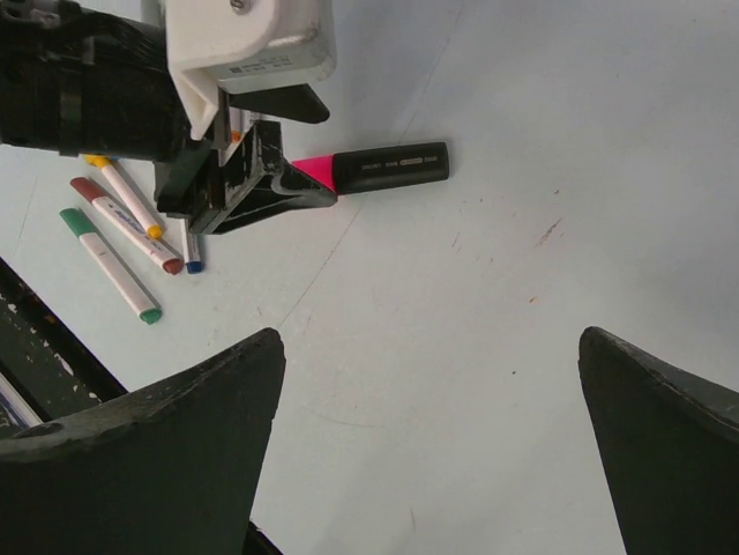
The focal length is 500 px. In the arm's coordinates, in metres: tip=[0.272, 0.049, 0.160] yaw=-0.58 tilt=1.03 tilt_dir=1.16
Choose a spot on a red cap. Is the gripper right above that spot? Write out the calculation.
Red cap: at (82, 184)
Spot straight below the gripper: (501, 337)
Error right in the image ≈ -0.319 m
Error up in the image ≈ 0.121 m
Image right, in the arm's axes = (cos(yaw), sin(yaw)) = (cos(-0.58), sin(-0.58)) = (0.836, -0.548)
Image up, in the arm's axes = (-sin(yaw), cos(yaw)) = (0.548, 0.836)
Move = error right × image right + error up × image up = -0.319 × (0.836, -0.548) + 0.121 × (0.548, 0.836) = (-0.200, 0.276) m
New position = tip + move = (0.272, 0.049) + (-0.200, 0.276) = (0.072, 0.325) m
Length of the move = √((-0.200)² + 0.276²) = 0.341 m
Lined up (within 0.02 m)? 0.341 ≥ 0.02, so no
